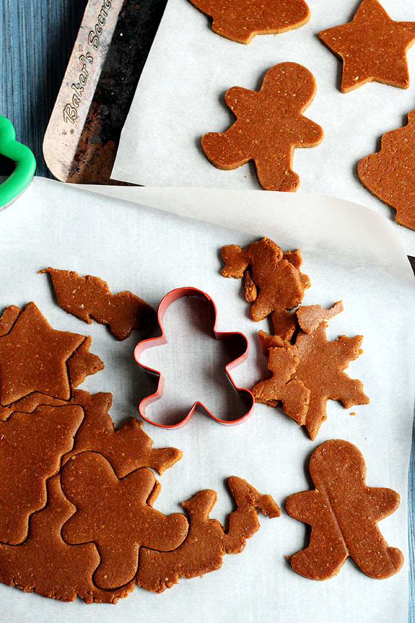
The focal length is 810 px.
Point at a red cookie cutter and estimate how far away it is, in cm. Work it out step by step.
Position in the image: (163, 341)
Edge pixels: (171, 291), (219, 423)
Size in pixels = sqrt((219 - 171)^2 + (423 - 291)^2) = 140 px
Actual size: about 8.5 cm
Distance = focal length * actual size / size in pixels = 810 * 8.5 / 140 = 49.2 cm
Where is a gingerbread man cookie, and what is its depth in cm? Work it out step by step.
Position in the image: (342, 517)
Edge pixels: (330, 442), (369, 576)
Size in pixels = sqrt((369 - 330)^2 + (576 - 442)^2) = 140 px
Actual size: about 8.3 cm
Distance = focal length * actual size / size in pixels = 810 * 8.3 / 140 = 48.0 cm
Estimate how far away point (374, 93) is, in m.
0.529
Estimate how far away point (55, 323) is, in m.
0.501
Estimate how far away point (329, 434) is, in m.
0.492
